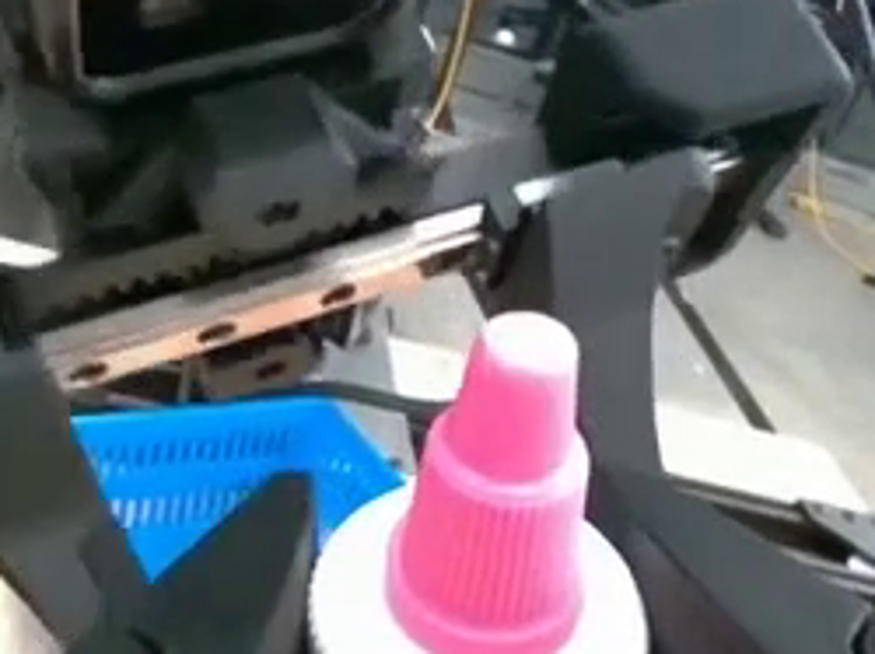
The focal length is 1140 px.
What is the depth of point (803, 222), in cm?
455.3
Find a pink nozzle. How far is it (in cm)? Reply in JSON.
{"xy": [484, 571], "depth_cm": 8.0}
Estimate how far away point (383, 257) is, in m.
0.179
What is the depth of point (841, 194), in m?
4.730
